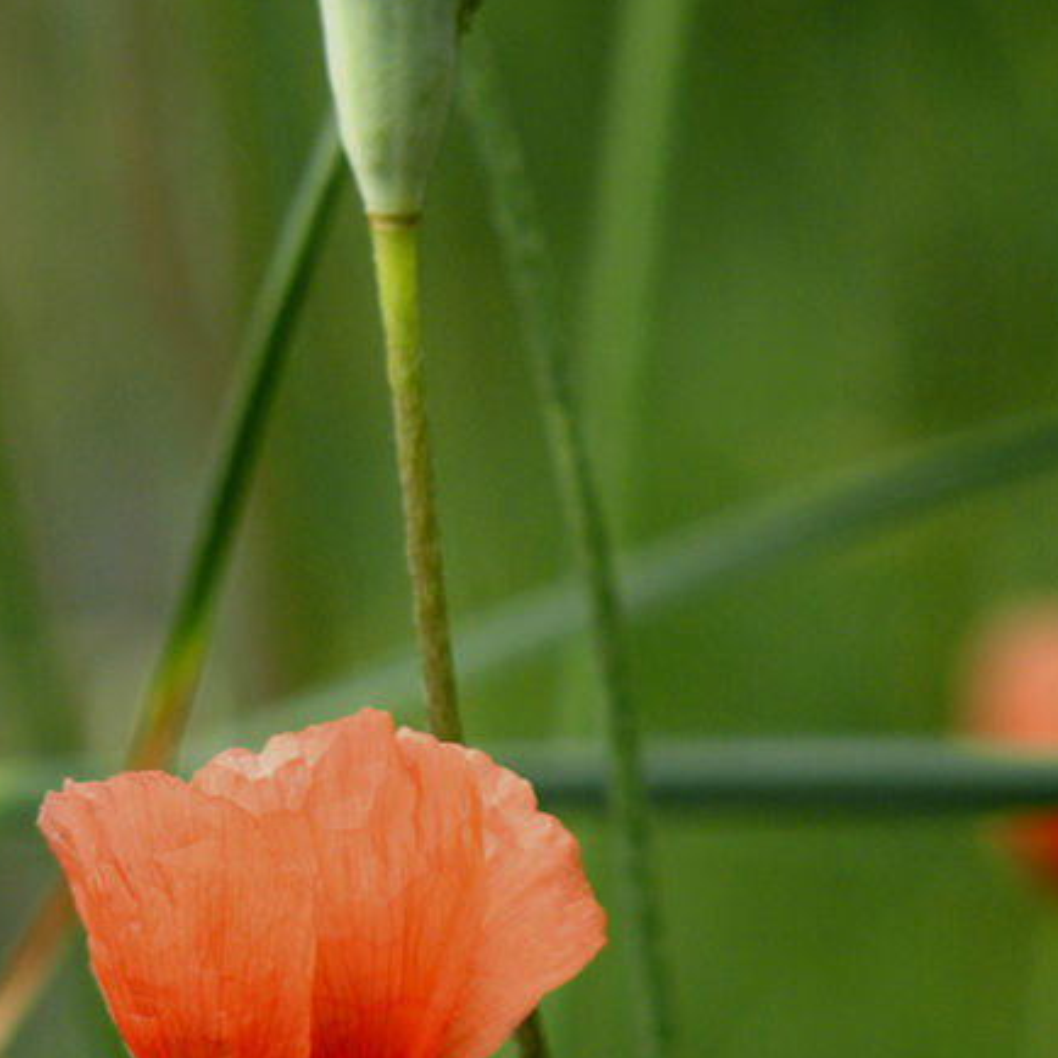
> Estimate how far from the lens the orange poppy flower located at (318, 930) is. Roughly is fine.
Approx. 165 mm
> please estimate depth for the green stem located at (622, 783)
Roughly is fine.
Approx. 183 mm
